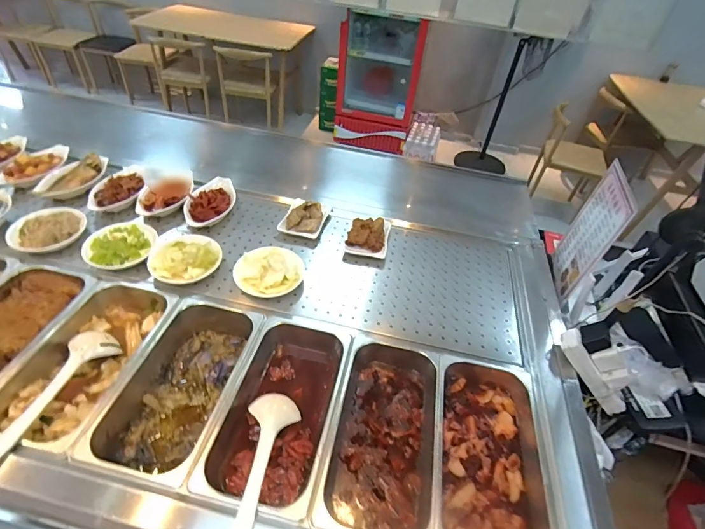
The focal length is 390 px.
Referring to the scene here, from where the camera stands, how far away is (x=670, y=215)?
615mm

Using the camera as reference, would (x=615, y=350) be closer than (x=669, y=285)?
Yes

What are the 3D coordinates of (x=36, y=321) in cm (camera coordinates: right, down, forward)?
(-58.7, 10.6, 71.7)

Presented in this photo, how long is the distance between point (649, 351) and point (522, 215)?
0.47 metres

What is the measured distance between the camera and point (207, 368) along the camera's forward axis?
0.74 metres

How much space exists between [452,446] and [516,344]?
249mm

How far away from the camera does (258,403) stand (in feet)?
2.09

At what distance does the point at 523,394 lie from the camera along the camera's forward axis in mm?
707

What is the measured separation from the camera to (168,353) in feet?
2.40

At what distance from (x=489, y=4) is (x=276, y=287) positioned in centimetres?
64.7

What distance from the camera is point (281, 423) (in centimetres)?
60.9

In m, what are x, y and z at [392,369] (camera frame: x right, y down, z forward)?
(0.078, 0.202, 0.743)

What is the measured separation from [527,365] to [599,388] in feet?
0.44

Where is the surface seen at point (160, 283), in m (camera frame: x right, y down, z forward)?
(-0.392, 0.038, 0.786)

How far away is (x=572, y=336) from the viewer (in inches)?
28.73

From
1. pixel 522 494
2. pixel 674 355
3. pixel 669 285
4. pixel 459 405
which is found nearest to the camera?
pixel 522 494

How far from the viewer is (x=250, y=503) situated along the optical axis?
51.7 centimetres

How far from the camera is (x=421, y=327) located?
30.61 inches

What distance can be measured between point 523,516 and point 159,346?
0.66 m

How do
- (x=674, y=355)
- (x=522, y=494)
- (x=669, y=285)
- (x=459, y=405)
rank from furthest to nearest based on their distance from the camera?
(x=669, y=285), (x=674, y=355), (x=459, y=405), (x=522, y=494)

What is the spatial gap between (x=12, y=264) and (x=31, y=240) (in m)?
0.06

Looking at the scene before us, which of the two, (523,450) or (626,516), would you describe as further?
(626,516)

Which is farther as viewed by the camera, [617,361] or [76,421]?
[617,361]
